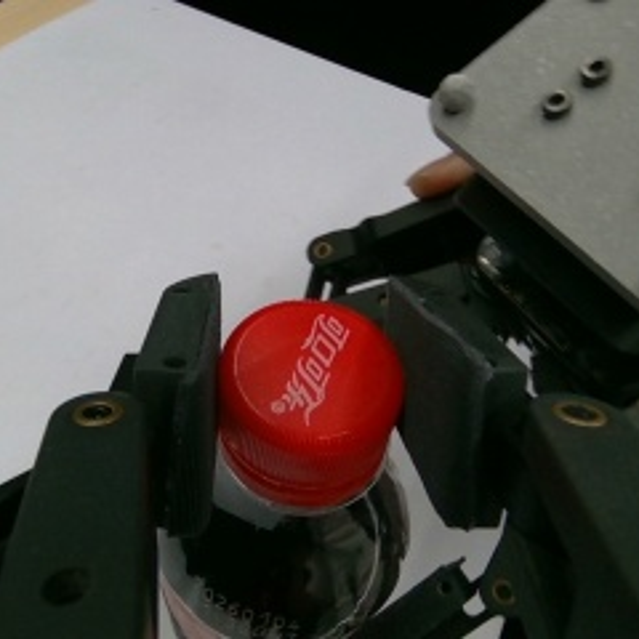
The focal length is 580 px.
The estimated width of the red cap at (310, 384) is 0.028 meters.
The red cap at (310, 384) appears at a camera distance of 0.090 meters.
